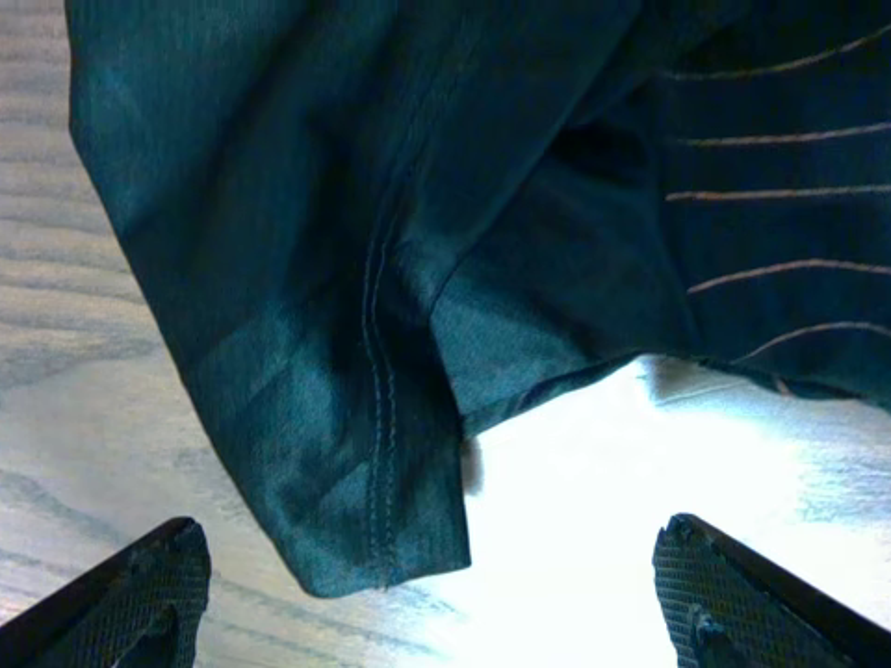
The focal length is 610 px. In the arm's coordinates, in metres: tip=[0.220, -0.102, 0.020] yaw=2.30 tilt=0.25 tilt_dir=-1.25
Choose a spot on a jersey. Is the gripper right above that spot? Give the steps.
Jersey: pixel (374, 372)
Spot straight below the gripper: (440, 513)
Error right in the picture ≈ -0.011 m
Error up in the picture ≈ 0.025 m
Picture right, in the arm's axes = (cos(yaw), sin(yaw)) = (cos(2.30), sin(2.30)) = (-0.666, 0.746)
Picture up, in the arm's axes = (-sin(yaw), cos(yaw)) = (-0.746, -0.666)
Move = error right × picture right + error up × picture up = -0.011 × (-0.666, 0.746) + 0.025 × (-0.746, -0.666) = (-0.011, -0.025) m
Target = tip + move = (0.220, -0.102) + (-0.011, -0.025) = (0.209, -0.127) m
Distance to move = √((-0.011)² + (-0.025)²) = 0.027 m
Lined up (within 0.02 m)? 0.027 ≥ 0.02, so no
